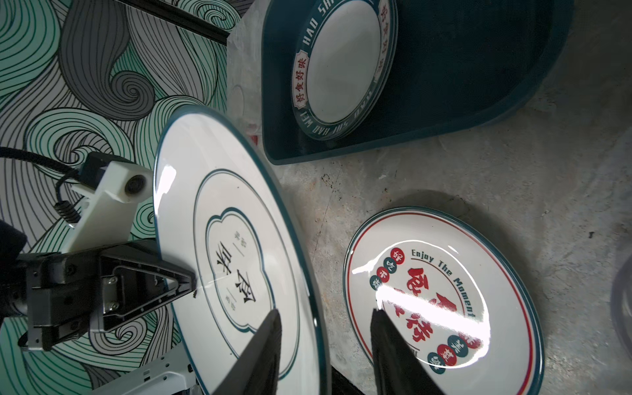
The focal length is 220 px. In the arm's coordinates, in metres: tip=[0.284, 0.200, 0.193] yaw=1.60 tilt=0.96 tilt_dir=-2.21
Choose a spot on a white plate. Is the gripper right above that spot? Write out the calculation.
White plate: at (424, 269)
Going straight down, the gripper lands at: (322, 321)
Gap right in the picture ~ -0.037 m, ignoring height (the point only appears right of the landing spot because of the viewpoint)
Gap up in the picture ~ -0.018 m, ignoring height (the point only appears above the landing spot because of the viewpoint)
Picture right, in the arm's axes = (cos(yaw), sin(yaw)) = (cos(1.60), sin(1.60)) = (-0.029, 1.000)
Picture up, in the arm's axes = (-sin(yaw), cos(yaw)) = (-1.000, -0.029)
Move = gap right * picture right + gap up * picture up = -0.037 * (-0.029, 1.000) + (-0.018) * (-1.000, -0.029) = (0.019, -0.036) m
New position = tip + move = (0.284, 0.200) + (0.019, -0.036) = (0.303, 0.164) m
Length of the move = sqrt(0.019**2 + (-0.036)**2) = 0.041 m
Lined up (within 0.02 m)? 0.041 >= 0.02, so no
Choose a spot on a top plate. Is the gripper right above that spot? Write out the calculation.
Top plate: at (345, 48)
Going straight down, the gripper lands at: (322, 321)
Gap right in the picture ~ -0.121 m, ignoring height (the point only appears right of the landing spot because of the viewpoint)
Gap up in the picture ~ 0.248 m
Picture right, in the arm's axes = (cos(yaw), sin(yaw)) = (cos(1.60), sin(1.60)) = (-0.029, 1.000)
Picture up, in the arm's axes = (-sin(yaw), cos(yaw)) = (-1.000, -0.029)
Move = gap right * picture right + gap up * picture up = -0.121 * (-0.029, 1.000) + 0.248 * (-1.000, -0.029) = (-0.244, -0.128) m
New position = tip + move = (0.284, 0.200) + (-0.244, -0.128) = (0.040, 0.072) m
Length of the move = sqrt((-0.244)**2 + (-0.128)**2) = 0.276 m
Lined up (within 0.02 m)? 0.276 >= 0.02, so no
